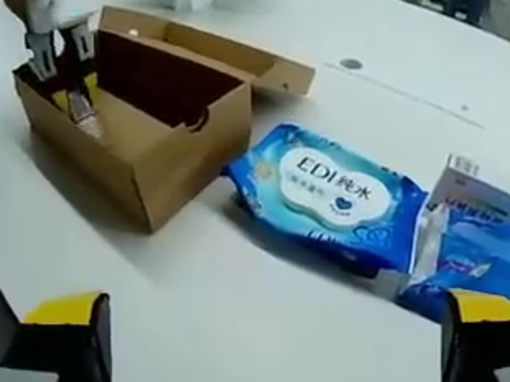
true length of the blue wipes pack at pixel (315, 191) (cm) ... 17.3
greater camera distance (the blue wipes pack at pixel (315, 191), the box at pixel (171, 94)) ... box
